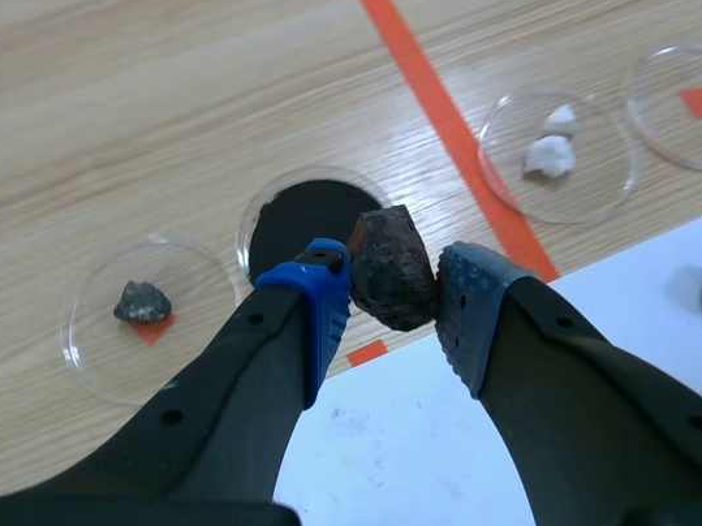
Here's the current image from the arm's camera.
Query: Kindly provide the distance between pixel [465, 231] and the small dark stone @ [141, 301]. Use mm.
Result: 177 millimeters
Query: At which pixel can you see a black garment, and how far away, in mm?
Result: black garment not found
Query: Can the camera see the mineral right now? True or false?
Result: true
